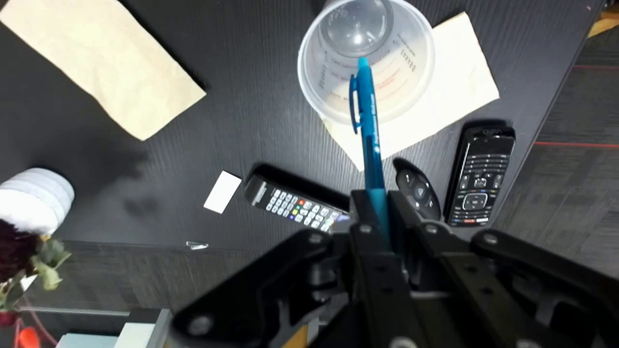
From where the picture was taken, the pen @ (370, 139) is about 0.181 m away.
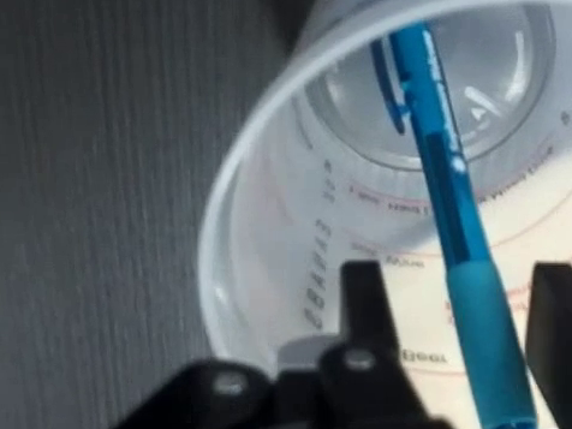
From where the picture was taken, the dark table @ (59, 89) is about 0.239 m away.
